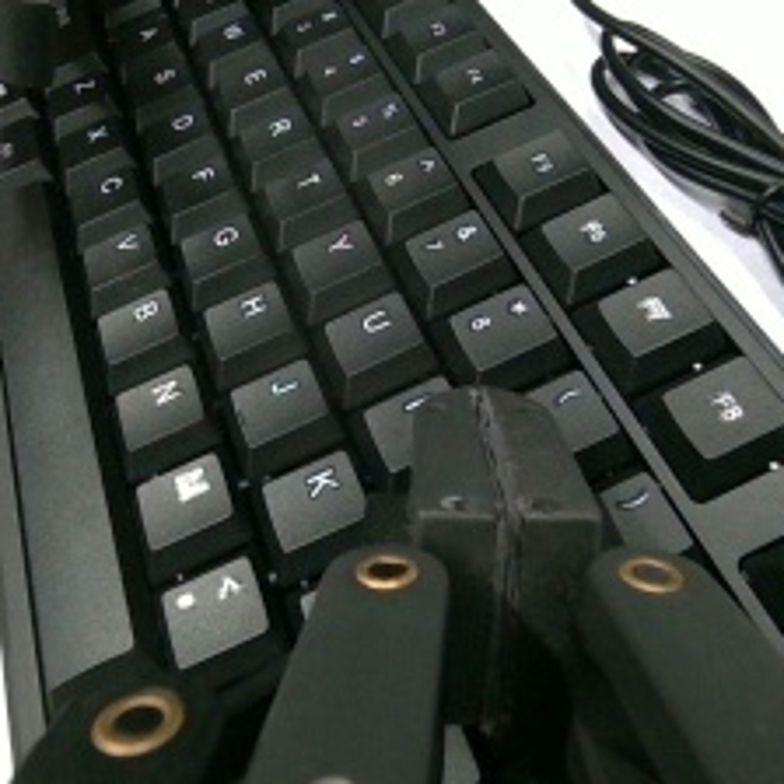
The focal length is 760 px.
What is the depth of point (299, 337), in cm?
13.2
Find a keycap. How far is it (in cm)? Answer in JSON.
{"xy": [726, 428], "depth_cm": 10.7}
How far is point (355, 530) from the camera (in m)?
0.110
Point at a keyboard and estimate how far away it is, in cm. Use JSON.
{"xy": [309, 225], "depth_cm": 14.4}
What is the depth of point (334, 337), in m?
0.129
